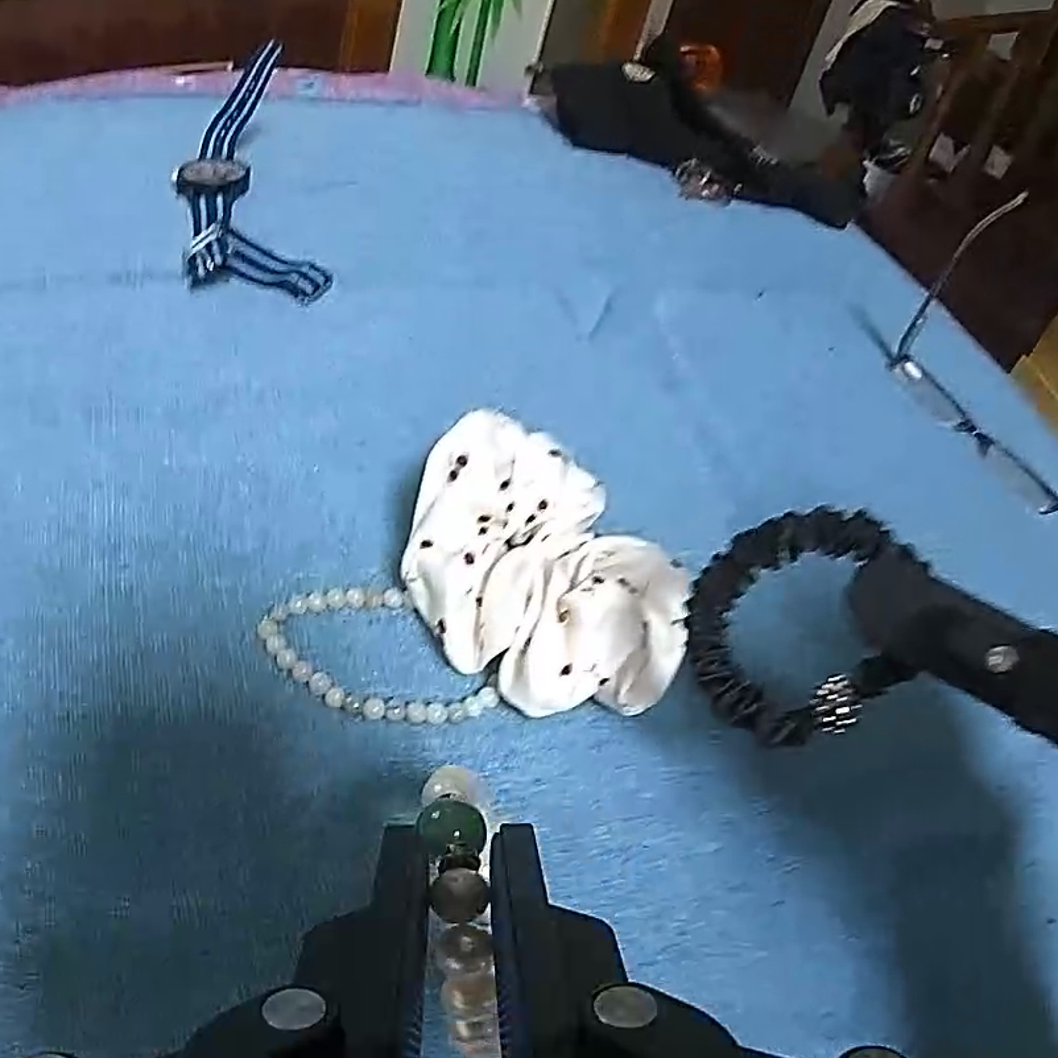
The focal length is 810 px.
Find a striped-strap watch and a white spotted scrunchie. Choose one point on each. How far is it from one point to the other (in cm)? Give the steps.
Striped-strap watch: at (214, 182), depth ~ 35.5 cm
White spotted scrunchie: at (507, 570), depth ~ 21.3 cm
Gap in the image plane ~ 25.7 cm
Depth gap = 35.5 - 21.3 = 14.2 cm
Distance = sqrt(gap in the image plane**2 + depth gap**2) = sqrt(25.7**2 + 14.2**2) = 29.4 cm
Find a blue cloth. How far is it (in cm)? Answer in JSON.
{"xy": [67, 468], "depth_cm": 24.2}
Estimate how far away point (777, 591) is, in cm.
27.2
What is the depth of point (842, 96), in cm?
214.3
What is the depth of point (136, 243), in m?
0.329
